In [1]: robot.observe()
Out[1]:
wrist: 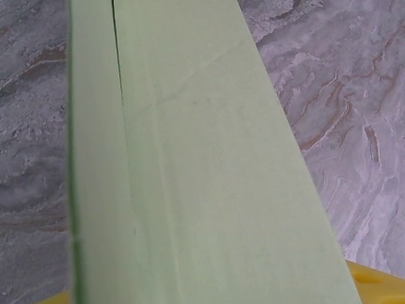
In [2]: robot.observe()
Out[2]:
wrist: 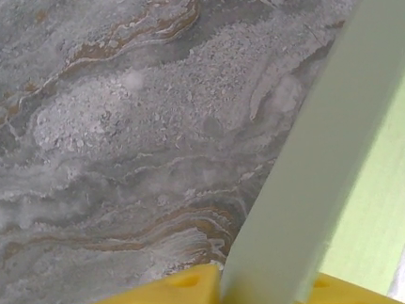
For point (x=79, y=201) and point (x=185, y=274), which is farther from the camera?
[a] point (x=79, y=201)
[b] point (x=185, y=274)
a
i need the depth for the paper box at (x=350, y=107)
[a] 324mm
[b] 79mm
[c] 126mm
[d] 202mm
b
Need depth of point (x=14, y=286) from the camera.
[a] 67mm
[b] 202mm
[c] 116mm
b
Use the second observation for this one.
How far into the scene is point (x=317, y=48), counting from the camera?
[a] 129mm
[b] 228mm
b
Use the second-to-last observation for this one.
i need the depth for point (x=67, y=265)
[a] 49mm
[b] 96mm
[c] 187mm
c
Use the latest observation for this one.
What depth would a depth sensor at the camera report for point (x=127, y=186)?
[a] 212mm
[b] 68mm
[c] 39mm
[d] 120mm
a
